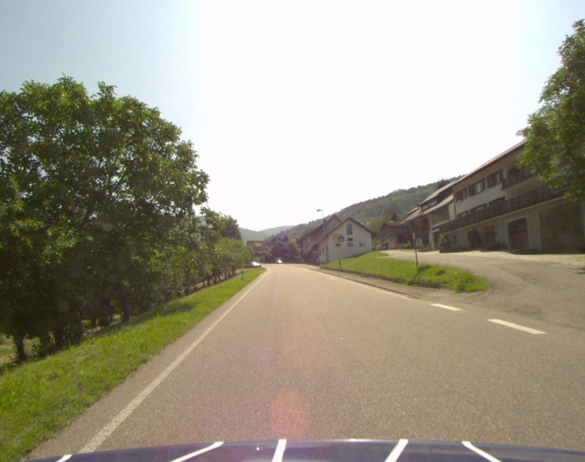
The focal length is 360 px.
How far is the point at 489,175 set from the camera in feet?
126

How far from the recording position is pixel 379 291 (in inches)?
683

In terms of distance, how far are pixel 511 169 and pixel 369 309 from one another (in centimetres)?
3160

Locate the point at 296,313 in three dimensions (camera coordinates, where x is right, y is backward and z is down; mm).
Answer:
(108, -10869, 2560)

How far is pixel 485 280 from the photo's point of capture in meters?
14.8

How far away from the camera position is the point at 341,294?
16130mm

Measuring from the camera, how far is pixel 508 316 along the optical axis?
351 inches

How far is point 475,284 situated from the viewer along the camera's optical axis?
13.3 m

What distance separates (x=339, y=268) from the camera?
39.7 m

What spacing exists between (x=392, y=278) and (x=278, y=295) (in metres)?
7.77

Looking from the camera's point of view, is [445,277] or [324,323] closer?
[324,323]

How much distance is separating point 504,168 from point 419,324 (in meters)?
33.7

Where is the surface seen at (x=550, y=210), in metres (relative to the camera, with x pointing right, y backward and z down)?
(19.87, -28.43, -1.49)

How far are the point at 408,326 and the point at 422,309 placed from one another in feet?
9.57

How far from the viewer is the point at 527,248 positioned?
3053cm

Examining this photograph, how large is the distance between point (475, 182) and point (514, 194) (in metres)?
6.31

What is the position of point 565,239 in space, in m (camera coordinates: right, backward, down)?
(20.08, -27.00, 0.73)

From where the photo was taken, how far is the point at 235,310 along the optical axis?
12.0 metres

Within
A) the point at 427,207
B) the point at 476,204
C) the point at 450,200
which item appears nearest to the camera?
the point at 476,204

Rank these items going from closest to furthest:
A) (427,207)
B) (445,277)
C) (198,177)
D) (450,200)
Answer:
(198,177) → (445,277) → (450,200) → (427,207)

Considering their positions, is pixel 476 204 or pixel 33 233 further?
pixel 476 204

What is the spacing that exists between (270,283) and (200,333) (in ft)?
52.5

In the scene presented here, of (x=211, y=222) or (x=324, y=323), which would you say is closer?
(x=324, y=323)
